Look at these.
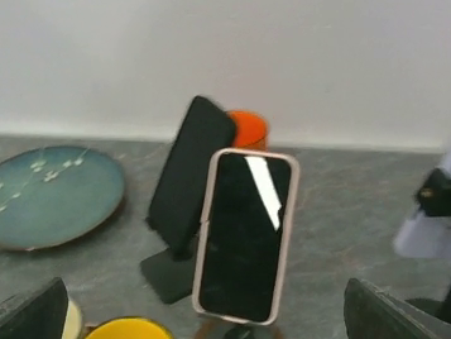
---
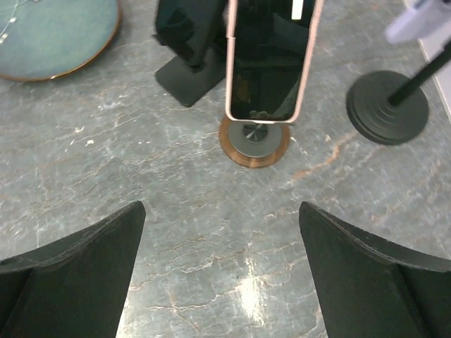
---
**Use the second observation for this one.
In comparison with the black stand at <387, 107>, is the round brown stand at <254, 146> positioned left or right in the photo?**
left

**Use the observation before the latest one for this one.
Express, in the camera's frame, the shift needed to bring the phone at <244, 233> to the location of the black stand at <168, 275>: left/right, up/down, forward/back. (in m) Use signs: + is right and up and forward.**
(-0.077, -0.051, 0.136)

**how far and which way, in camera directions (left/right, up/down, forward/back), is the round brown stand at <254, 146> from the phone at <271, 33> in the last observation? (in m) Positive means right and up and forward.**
(-0.003, -0.091, 0.110)

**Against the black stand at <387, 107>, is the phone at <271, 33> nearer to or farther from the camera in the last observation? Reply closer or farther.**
closer

